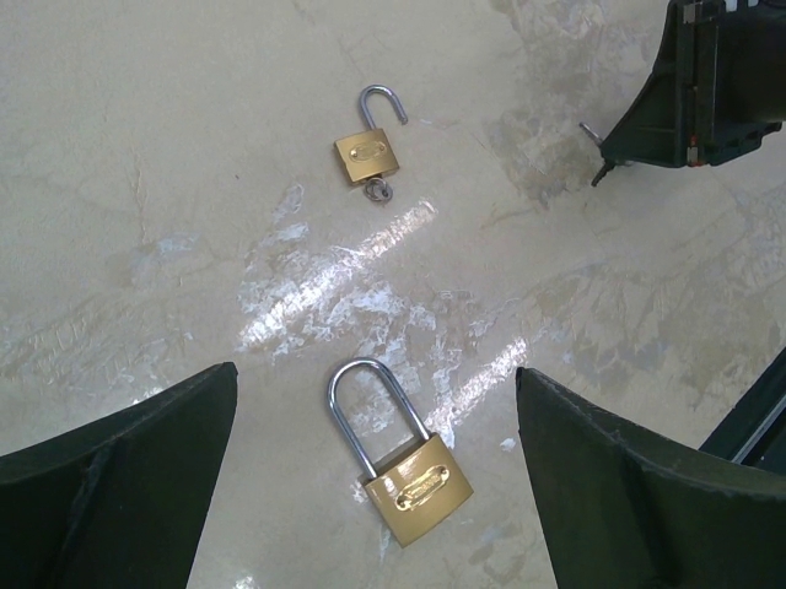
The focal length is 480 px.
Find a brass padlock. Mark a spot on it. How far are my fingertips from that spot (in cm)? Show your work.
Where the fingertips would meet: at (374, 377), depth ≈ 14.8 cm
Brass padlock: at (424, 487), depth ≈ 29.3 cm
Forward = object depth - fingertip depth = 29.3 - 14.8 = 14.5 cm
Right of the fingertips ≈ 2.3 cm
Down from the fingertips ≈ 9.2 cm
Distance = √(forward² + right² + down²) = √(14.5² + 2.3² + 9.2²) = 17.3 cm
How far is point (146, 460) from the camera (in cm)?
9.4
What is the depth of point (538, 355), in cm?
34.4
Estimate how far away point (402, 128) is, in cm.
34.5
